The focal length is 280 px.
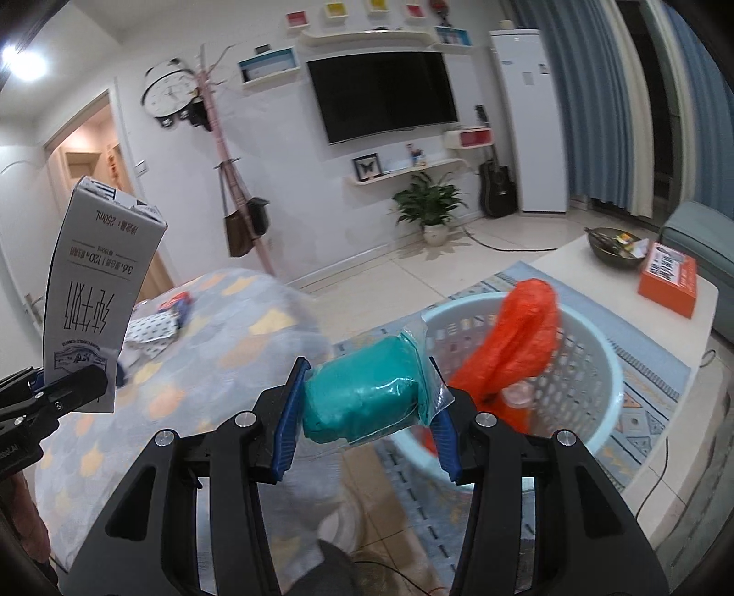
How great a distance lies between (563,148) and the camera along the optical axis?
164.7 centimetres

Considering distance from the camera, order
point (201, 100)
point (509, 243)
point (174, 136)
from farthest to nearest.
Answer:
point (509, 243)
point (174, 136)
point (201, 100)

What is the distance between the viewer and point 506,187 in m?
2.147

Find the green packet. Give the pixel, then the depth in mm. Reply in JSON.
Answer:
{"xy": [367, 399], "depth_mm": 88}

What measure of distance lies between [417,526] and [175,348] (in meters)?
0.436

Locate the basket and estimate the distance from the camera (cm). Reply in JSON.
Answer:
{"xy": [597, 367], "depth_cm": 23.1}

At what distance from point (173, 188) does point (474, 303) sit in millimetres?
1855

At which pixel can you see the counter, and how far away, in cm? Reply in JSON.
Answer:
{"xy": [257, 330], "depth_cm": 27.9}

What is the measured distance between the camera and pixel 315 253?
193.9 centimetres

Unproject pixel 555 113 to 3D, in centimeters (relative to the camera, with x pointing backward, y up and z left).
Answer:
(-150.4, 147.9, -149.7)

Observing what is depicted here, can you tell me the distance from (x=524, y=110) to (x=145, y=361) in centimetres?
260.9

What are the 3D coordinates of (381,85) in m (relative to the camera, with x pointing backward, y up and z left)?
(-1.510, 1.444, -0.095)

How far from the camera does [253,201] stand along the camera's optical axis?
1426mm

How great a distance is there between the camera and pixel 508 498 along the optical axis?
0.046 meters

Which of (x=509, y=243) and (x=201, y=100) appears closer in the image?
(x=201, y=100)

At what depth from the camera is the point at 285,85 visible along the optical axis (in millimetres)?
1361

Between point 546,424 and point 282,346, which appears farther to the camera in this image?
point 546,424

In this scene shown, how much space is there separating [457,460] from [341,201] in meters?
1.929

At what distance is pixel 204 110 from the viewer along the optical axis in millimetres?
1130

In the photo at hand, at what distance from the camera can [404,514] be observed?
0.356 m
